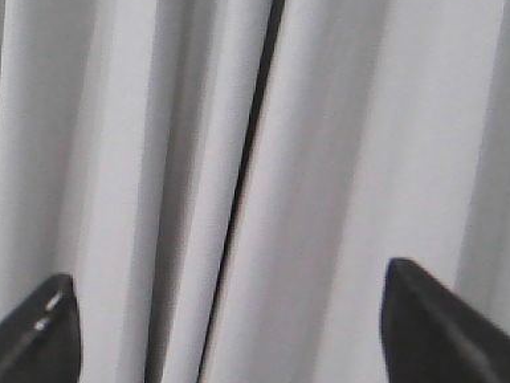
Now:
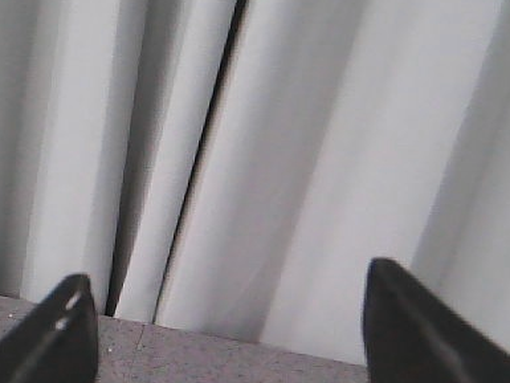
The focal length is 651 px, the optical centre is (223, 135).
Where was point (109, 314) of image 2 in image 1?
out of view
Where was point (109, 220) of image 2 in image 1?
[141, 335]
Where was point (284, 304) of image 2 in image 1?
out of view
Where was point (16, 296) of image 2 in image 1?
out of view
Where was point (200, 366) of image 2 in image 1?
out of view
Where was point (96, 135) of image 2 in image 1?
[127, 251]
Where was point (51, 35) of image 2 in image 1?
[85, 161]
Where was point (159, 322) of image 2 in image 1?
out of view
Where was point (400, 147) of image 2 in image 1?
[415, 247]
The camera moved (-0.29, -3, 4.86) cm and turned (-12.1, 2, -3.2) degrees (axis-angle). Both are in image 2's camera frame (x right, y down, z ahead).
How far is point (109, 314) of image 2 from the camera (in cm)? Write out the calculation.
Match in image 1: out of view, so can't triangulate
Depth ~ 69.0 cm
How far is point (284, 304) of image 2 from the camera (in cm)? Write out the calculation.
Match in image 1: out of view, so can't triangulate
Depth ~ 71.6 cm
